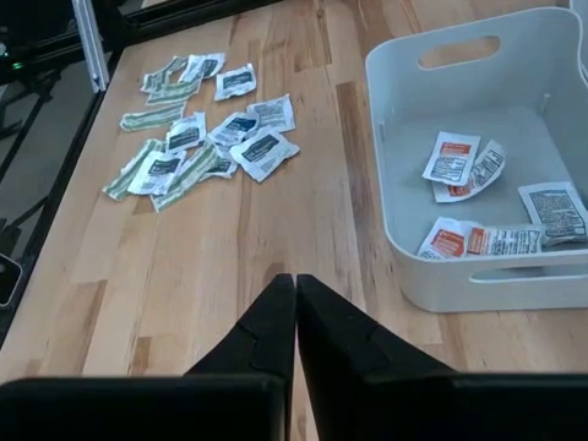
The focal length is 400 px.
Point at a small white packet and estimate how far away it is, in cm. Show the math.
Location: (551, 197)
Edge pixels: (535, 223), (582, 203)
Size in the image = √((582 - 535)² + (223 - 203)²) = 51 px
Actual size ≈ 3.2 cm
Depth = focal length × actual size / size in the image = 400 × 3.2 / 51 = 25.1 cm
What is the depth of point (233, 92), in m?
0.459
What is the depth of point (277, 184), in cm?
36.1
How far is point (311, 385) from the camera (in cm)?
8.4
